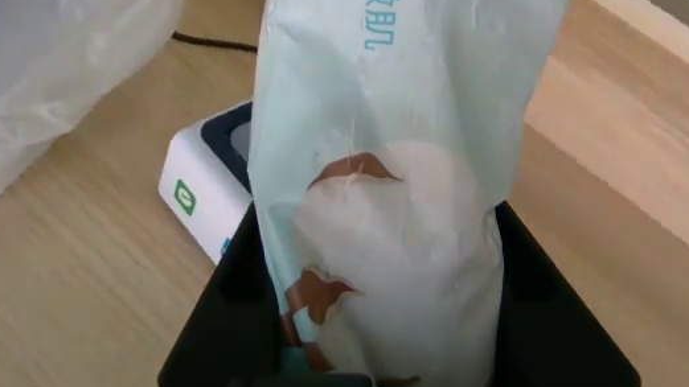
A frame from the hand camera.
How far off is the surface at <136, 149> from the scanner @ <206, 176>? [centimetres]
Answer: 9.5 centimetres
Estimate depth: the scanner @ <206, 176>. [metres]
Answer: 0.236 metres
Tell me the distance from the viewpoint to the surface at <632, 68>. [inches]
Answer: 16.2 inches
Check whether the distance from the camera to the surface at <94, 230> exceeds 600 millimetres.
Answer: nope
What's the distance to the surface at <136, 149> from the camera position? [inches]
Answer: 11.7 inches
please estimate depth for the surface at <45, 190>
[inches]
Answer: 10.2 inches
